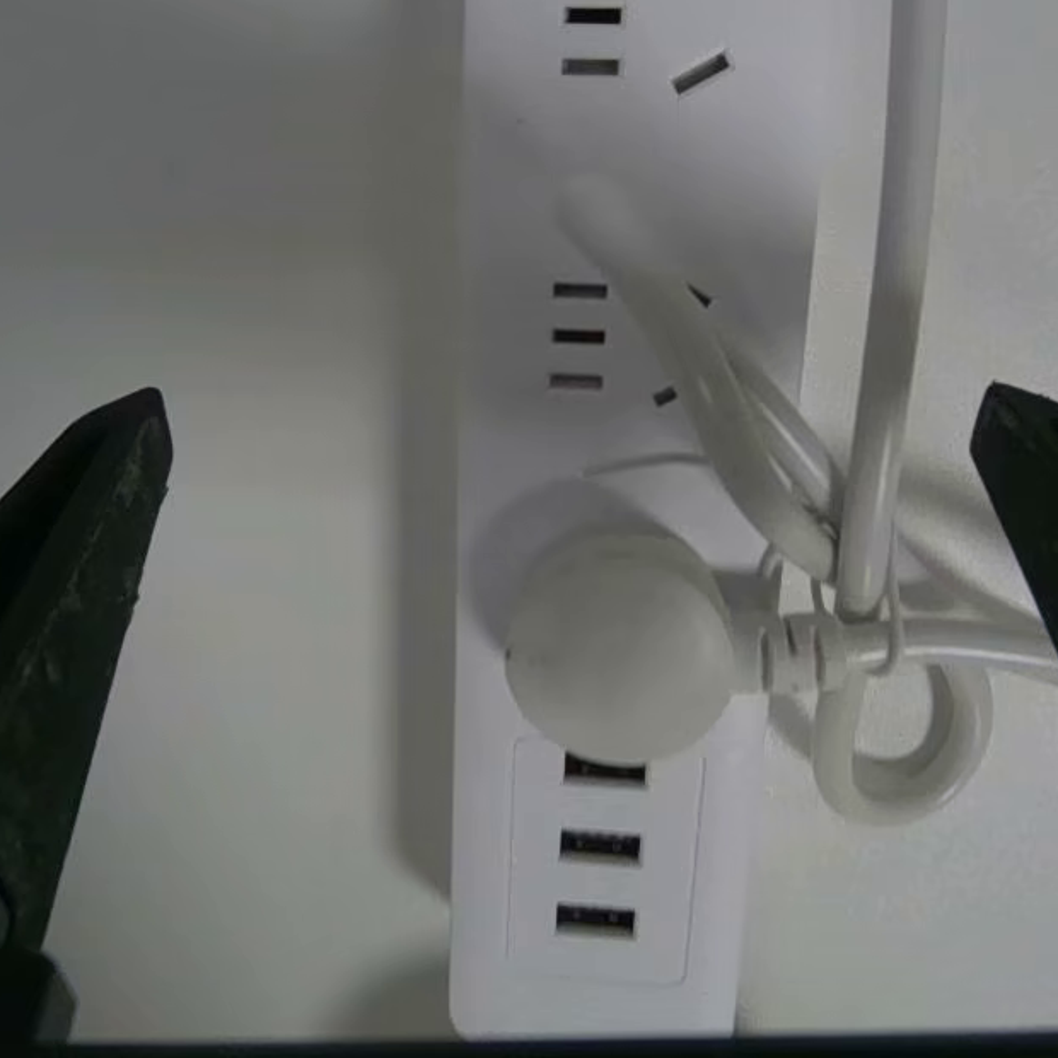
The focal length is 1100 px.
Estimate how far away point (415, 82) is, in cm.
18.1
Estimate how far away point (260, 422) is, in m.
0.200
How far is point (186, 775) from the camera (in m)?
0.222
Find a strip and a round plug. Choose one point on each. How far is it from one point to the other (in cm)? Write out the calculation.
Strip: pixel (635, 222), depth ≈ 14.7 cm
Round plug: pixel (615, 647), depth ≈ 15.5 cm
Difference in the image plane ≈ 5.8 cm
Depth difference = 15.5 − 14.7 = 0.8 cm
Total distance = √(difference in the image plane² + depth difference²) = √(5.8² + 0.8²) = 5.9 cm
